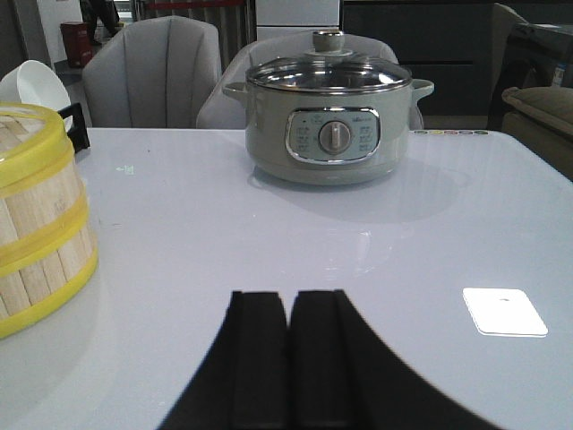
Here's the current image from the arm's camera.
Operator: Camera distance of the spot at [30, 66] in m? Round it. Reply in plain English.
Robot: About 0.68m.
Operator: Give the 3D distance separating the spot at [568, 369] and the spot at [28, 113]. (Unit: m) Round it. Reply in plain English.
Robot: About 0.51m apart.
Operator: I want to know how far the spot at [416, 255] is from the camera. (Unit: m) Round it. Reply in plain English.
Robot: The depth is 0.47m.
